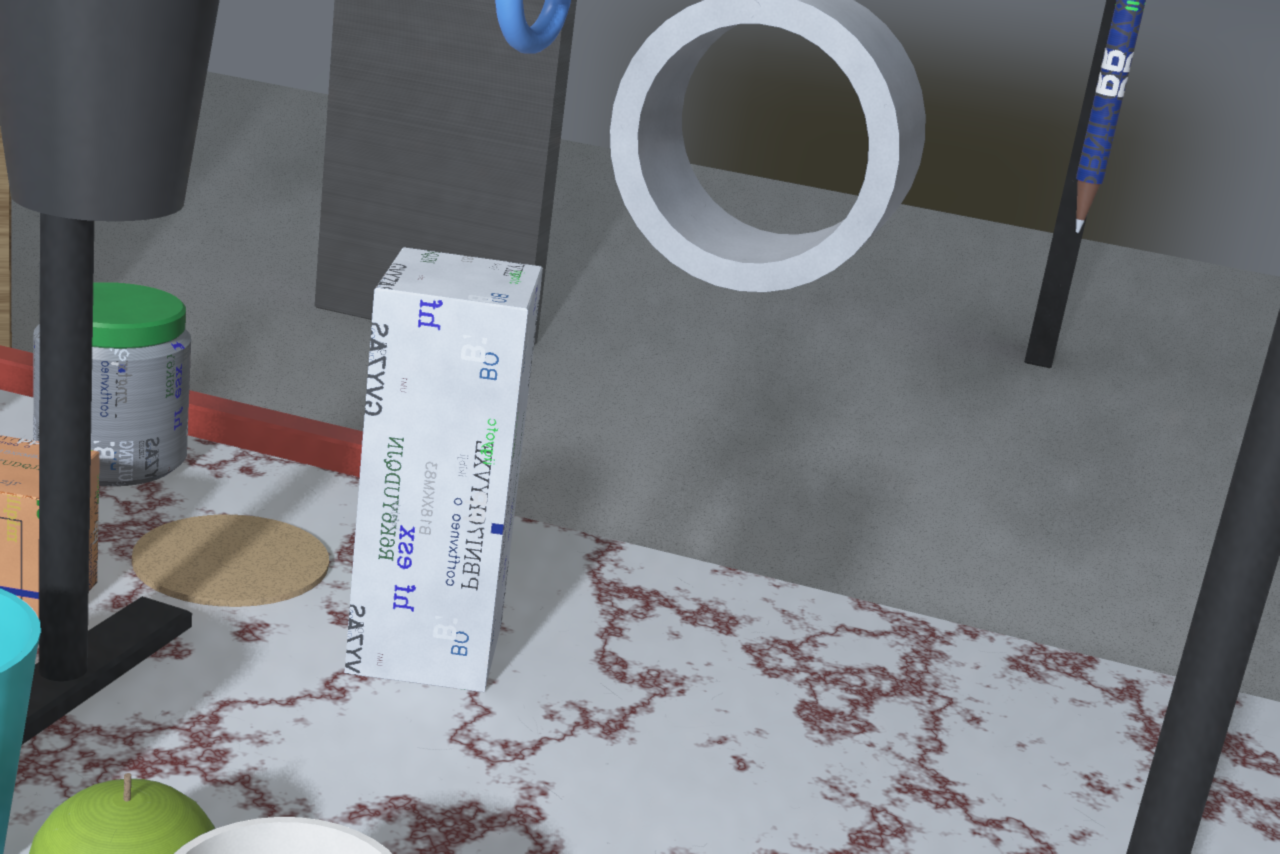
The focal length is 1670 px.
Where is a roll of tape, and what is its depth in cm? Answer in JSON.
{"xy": [672, 181], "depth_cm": 56.7}
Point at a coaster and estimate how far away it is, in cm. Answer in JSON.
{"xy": [230, 560], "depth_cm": 90.1}
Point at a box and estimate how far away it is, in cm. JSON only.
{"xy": [440, 466], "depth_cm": 77.3}
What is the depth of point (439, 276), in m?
0.774
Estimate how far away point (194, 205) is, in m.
3.965
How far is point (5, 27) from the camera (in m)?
0.583
